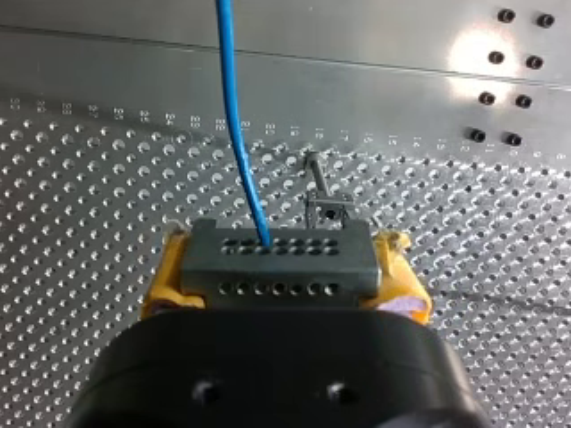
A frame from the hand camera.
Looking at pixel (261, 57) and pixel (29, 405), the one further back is pixel (29, 405).
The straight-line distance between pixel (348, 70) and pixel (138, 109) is 6.8 in.
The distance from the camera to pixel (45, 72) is 17.0 in.
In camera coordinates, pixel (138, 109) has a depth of 17.4 in.
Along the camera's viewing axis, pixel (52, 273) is 19.2 in out.
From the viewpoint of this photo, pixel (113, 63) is 16.9 in away.
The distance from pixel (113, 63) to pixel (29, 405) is 13.8 in.
